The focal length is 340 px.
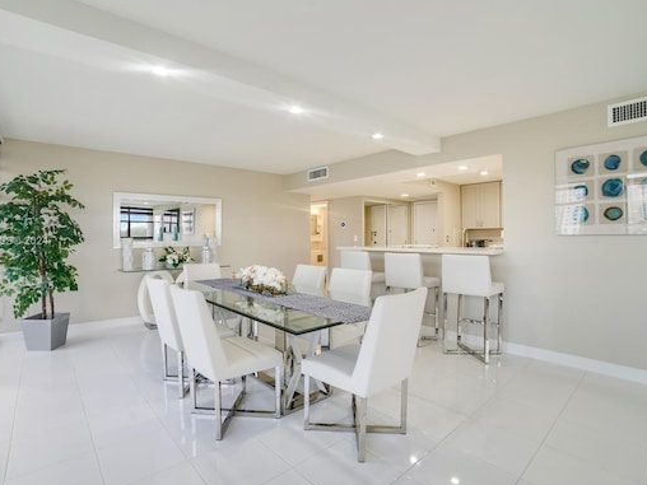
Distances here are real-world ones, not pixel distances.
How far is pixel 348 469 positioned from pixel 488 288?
2.39 m

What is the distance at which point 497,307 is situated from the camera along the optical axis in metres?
4.02

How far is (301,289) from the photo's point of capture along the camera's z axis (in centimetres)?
349

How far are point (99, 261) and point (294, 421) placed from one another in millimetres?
3647

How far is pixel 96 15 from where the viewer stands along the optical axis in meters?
1.75

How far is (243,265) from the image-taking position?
5.98m

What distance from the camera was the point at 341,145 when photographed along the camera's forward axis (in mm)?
4601

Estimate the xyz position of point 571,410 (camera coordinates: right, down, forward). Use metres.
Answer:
(1.76, 1.21, 2.65)

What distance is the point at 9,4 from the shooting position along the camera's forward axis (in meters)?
1.50

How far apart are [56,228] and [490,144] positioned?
4919mm

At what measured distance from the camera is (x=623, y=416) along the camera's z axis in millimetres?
2589

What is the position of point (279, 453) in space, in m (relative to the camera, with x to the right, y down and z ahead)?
(-0.26, 1.22, 1.97)

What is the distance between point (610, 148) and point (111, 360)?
510cm

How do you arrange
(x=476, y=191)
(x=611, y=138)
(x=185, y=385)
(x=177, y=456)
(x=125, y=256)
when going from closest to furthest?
1. (x=177, y=456)
2. (x=185, y=385)
3. (x=611, y=138)
4. (x=125, y=256)
5. (x=476, y=191)

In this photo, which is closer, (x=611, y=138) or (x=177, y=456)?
(x=177, y=456)

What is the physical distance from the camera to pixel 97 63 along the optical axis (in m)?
2.00

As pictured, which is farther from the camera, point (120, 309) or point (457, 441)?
point (120, 309)

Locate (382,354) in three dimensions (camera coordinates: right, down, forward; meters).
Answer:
(0.31, 0.61, 1.92)

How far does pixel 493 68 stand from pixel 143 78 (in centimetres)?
257

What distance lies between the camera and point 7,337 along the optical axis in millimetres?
3748

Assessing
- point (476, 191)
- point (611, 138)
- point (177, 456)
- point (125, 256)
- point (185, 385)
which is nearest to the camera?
point (177, 456)

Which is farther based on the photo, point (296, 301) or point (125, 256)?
point (125, 256)

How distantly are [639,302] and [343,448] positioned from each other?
2944 millimetres
